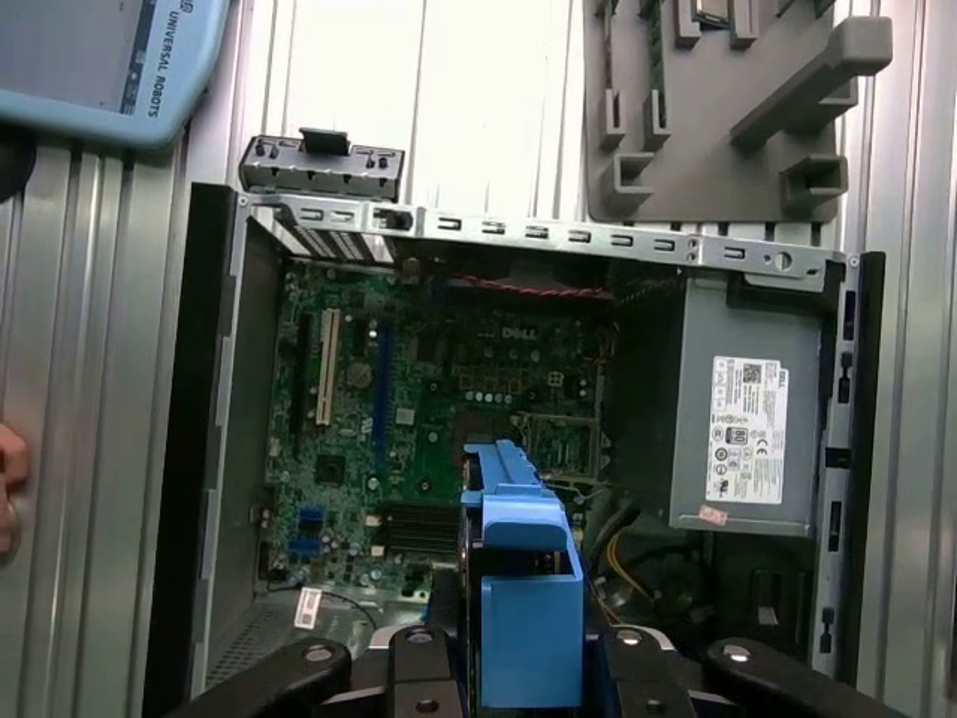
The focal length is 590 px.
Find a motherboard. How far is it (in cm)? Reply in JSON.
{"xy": [399, 373], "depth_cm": 45.0}
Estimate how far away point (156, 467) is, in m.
0.456
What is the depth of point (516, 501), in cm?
12.7
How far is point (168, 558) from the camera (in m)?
0.284
